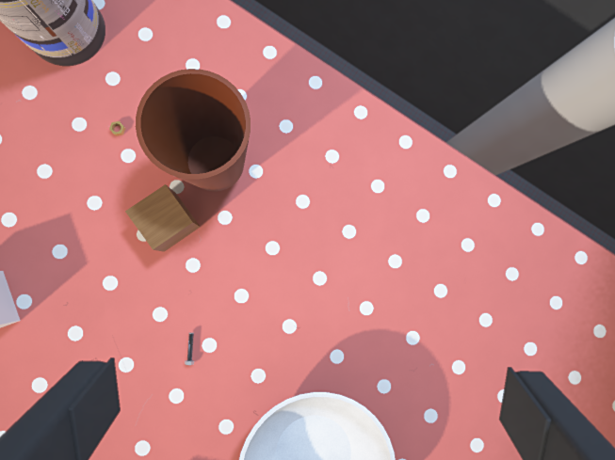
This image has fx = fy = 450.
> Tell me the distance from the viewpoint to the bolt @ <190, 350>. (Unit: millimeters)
341 millimeters
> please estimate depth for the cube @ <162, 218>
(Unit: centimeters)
32 centimeters
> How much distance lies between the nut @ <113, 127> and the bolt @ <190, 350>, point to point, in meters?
0.18 meters
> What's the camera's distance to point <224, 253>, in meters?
0.35 meters
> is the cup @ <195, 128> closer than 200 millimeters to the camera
no
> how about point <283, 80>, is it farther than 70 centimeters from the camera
no
